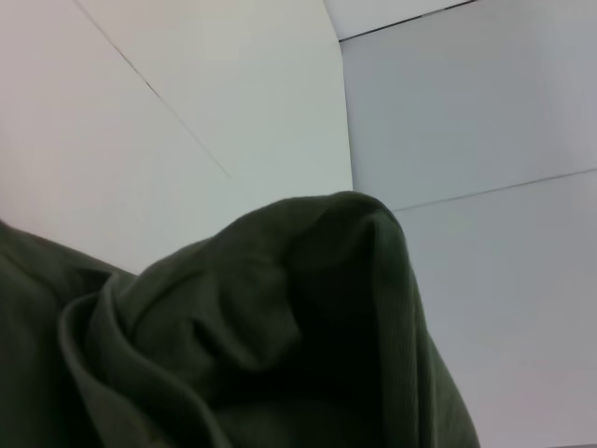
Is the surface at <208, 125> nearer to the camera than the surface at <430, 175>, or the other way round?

the surface at <208, 125>

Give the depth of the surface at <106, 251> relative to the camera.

around 29.0 cm

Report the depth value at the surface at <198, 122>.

around 42.6 cm

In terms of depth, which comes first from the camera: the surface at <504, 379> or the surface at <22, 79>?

the surface at <22, 79>

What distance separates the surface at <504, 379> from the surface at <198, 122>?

around 54.3 cm

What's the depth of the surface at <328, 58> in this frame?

around 96.9 cm

